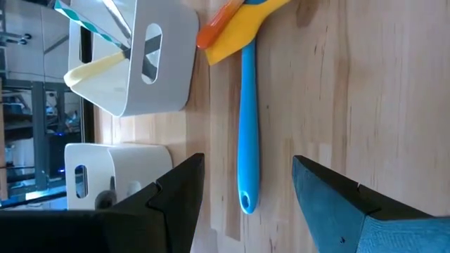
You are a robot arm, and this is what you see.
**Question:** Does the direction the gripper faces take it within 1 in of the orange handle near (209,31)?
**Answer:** no

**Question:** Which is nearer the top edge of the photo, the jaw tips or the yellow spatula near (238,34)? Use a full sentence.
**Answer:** The yellow spatula near (238,34) is closer to the top edge than the jaw tips.

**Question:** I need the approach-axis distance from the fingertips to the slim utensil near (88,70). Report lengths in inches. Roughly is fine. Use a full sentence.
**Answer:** For the fingertips to be even with the slim utensil near (88,70), the arm must advance 8 in.

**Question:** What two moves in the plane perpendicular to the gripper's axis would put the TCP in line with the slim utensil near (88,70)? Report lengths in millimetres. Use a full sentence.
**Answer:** The gripper should go 194 mm to the left and 25 mm up.

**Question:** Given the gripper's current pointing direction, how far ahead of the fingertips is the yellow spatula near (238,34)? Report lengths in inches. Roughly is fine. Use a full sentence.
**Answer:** The forward distance from the fingertips along the approach axis to the yellow spatula near (238,34) is 5 in.

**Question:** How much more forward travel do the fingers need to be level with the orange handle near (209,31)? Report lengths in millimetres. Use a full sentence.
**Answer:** Moving straight along its axis, the tool tip reaches the level of the orange handle near (209,31) after 136 mm.

